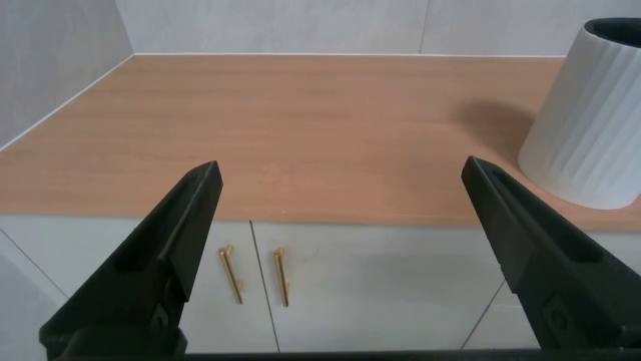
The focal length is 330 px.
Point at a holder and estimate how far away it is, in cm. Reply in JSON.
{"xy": [591, 120], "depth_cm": 39.3}
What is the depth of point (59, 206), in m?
0.455
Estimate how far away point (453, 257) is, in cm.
51.0
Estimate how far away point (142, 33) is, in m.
0.904
